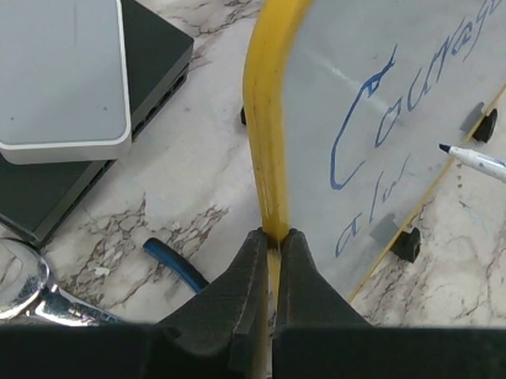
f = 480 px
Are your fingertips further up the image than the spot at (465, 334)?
yes

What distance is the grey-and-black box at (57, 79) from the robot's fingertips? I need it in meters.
0.188 m

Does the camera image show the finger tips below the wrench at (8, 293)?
no

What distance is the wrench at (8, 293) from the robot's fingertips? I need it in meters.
0.218 m

